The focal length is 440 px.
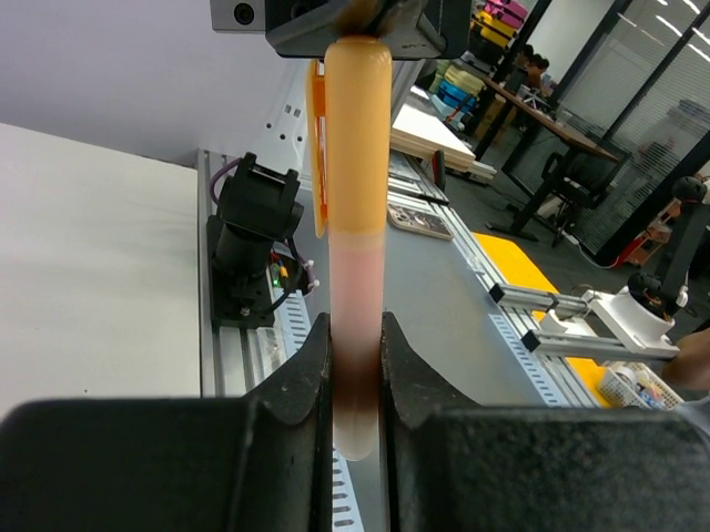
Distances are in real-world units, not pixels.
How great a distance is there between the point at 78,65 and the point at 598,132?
467.9 cm

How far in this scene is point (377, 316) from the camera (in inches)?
4.57

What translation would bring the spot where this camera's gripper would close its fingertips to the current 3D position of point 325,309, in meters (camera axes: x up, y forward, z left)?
(-0.037, 0.427, 0.046)

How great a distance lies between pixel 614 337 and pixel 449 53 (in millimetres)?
863

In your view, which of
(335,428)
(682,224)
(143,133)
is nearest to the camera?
(335,428)

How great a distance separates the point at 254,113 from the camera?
0.75m

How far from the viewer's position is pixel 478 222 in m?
3.53

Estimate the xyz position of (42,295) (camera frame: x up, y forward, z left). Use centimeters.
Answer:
(-2.6, 41.1, 30.5)

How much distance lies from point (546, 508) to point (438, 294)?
2.316ft

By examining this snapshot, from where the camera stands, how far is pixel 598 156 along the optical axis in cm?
354.7

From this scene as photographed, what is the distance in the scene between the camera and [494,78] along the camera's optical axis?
4.47 m

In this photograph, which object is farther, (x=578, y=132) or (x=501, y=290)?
(x=578, y=132)

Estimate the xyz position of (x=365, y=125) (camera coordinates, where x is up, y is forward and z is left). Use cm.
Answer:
(3.1, 9.4, -0.1)

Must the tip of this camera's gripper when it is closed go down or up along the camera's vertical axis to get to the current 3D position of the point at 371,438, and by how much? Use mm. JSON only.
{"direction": "down", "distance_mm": 30}

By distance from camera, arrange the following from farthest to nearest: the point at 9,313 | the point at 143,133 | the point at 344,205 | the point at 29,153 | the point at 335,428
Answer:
the point at 143,133 > the point at 29,153 > the point at 9,313 > the point at 335,428 > the point at 344,205

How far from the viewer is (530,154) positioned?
453.4cm

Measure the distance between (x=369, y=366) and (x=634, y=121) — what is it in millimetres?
4897

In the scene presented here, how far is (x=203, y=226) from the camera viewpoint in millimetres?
597

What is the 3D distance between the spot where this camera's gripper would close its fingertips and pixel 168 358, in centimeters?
33.4

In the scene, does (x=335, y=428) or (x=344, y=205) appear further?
(x=335, y=428)

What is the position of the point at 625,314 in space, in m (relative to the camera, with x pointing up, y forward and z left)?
(-0.088, 0.818, -0.501)

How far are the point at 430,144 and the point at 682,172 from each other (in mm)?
3697

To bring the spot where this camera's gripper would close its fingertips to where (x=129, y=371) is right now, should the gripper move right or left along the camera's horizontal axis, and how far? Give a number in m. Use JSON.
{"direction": "left", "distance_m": 0.209}

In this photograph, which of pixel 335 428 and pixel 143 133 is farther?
pixel 143 133

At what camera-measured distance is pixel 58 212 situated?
1.651ft

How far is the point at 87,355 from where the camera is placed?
15.19 inches

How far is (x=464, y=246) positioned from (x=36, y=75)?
0.78 metres
